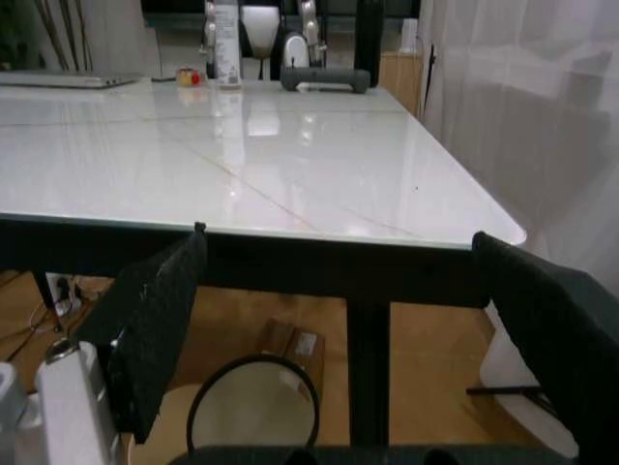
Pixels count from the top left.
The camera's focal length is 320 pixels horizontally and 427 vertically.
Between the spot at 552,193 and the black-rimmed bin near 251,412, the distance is 1014 millimeters.
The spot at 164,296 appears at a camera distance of 87 millimeters.
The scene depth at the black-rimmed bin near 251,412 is 661 millimeters.
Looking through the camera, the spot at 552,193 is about 972 millimeters away.
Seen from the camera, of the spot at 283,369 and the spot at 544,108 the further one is the spot at 544,108.
